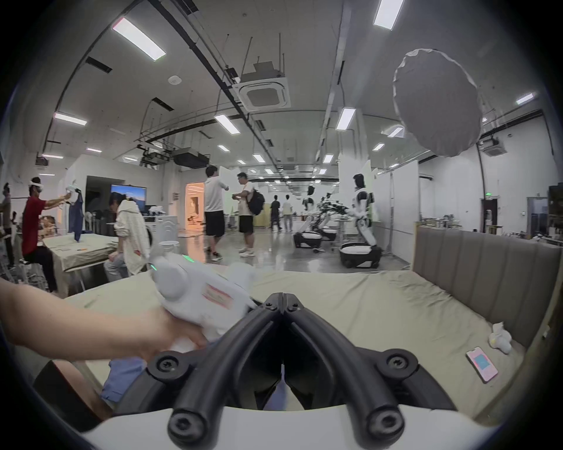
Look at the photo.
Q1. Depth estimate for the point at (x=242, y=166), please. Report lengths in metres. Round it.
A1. 9.04 metres.

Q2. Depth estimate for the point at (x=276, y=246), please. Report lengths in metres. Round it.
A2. 4.49 metres.

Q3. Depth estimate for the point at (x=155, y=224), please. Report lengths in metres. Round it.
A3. 2.24 metres.

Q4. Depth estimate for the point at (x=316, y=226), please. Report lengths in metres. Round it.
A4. 5.49 metres.

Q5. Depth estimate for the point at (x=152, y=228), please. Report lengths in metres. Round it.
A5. 2.25 metres.

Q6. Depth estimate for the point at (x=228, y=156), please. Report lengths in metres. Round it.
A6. 8.89 metres.

